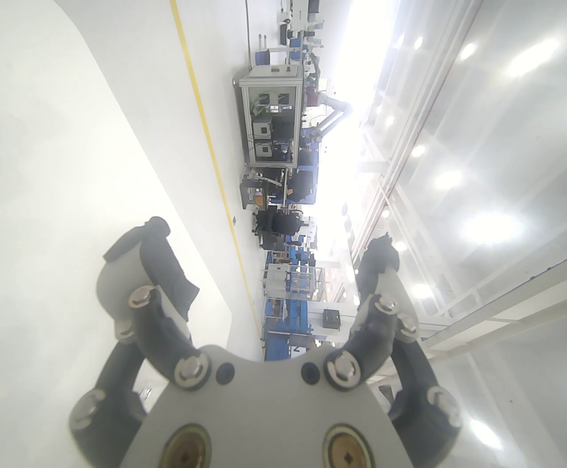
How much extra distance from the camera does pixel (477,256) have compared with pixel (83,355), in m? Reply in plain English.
The extra depth of pixel (477,256) over pixel (83,355) is 5.32 meters.
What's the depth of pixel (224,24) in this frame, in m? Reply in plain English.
The camera is separated from pixel (224,24) by 2.25 meters.
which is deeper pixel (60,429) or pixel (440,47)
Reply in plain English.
Of pixel (60,429) and pixel (440,47), the camera is farther from pixel (440,47).
